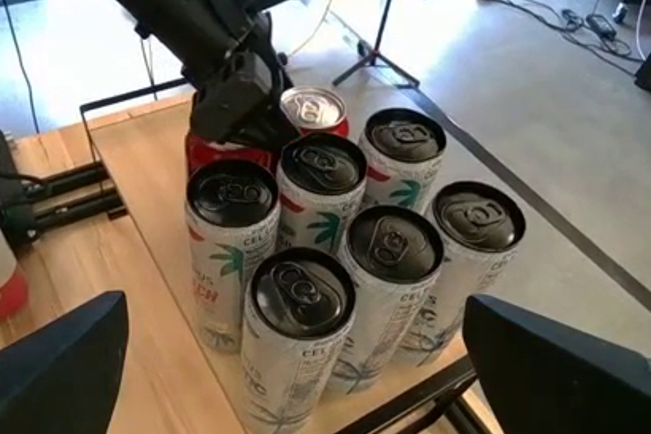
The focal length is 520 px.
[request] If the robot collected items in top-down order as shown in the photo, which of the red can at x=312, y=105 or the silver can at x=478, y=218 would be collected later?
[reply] The silver can
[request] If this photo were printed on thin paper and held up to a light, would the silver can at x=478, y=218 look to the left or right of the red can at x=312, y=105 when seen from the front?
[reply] Right
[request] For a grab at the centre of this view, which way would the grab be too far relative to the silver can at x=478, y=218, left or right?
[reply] Left
